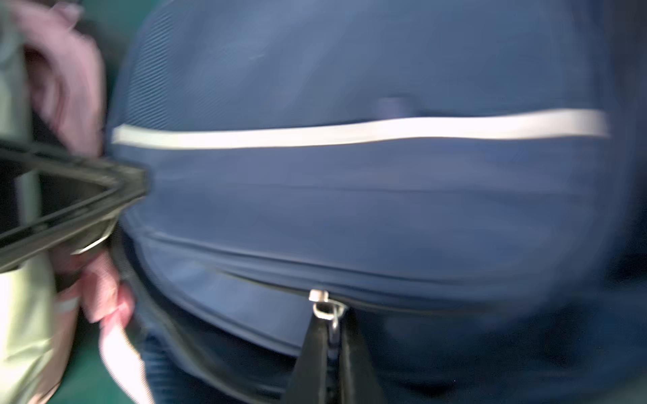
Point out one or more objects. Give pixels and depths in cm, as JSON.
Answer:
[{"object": "slider", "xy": [319, 302], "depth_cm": 9.1}]

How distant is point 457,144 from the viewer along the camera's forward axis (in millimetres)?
81

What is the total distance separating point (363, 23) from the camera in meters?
0.10

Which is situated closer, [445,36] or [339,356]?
[339,356]

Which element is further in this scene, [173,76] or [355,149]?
[173,76]

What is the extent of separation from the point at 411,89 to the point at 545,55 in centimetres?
4.6

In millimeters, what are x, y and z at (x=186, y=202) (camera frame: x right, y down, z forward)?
(-65, 3, 108)

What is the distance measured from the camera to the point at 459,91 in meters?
0.09

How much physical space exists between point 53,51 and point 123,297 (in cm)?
27.4

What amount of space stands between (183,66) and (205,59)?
0.58 inches

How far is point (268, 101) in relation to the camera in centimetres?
11.0

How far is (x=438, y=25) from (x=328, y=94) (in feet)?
0.17

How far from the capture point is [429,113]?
0.283 ft

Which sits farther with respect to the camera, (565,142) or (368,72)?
(368,72)

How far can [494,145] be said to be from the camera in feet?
0.26

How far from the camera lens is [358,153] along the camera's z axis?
9.1cm

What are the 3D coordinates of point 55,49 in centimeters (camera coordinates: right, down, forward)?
(-30.6, -15.5, 25.9)

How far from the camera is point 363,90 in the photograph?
0.10m
